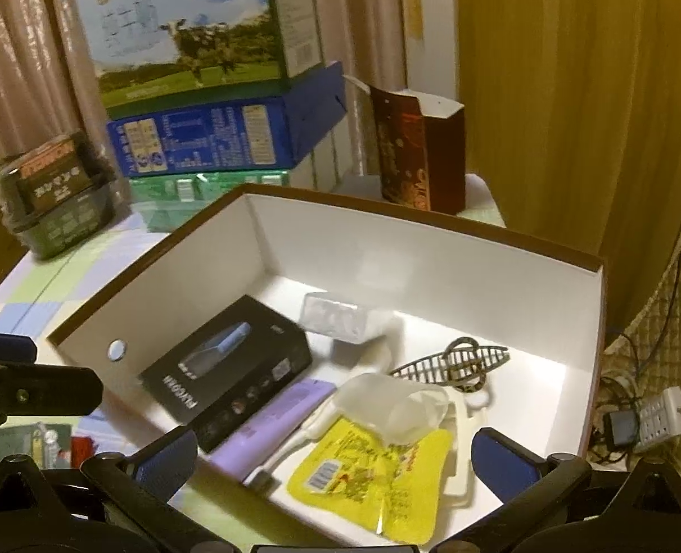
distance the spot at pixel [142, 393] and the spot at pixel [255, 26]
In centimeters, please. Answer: 37.0
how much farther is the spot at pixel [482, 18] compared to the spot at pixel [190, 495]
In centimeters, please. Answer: 22.1
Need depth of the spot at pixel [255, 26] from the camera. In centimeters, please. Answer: 36.9
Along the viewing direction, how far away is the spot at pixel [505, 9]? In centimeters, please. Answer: 47.5
